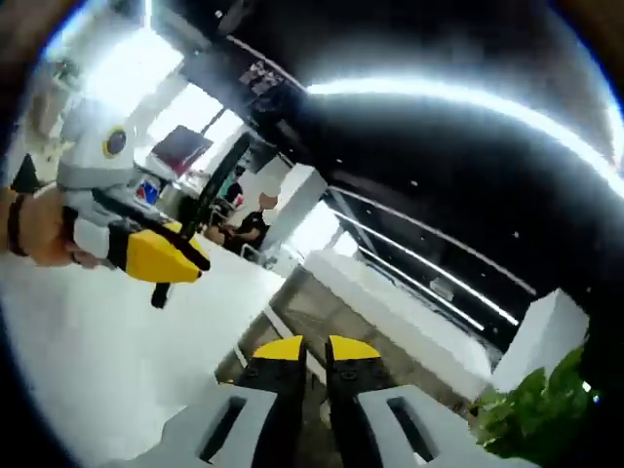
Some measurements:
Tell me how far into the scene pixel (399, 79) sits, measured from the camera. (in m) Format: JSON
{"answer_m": 1.22}
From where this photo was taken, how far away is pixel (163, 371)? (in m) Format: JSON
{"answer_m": 0.16}
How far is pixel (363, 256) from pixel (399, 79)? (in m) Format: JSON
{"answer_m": 5.18}
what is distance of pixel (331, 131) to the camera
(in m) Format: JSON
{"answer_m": 2.85}
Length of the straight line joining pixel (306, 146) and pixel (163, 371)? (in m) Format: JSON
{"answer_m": 3.93}
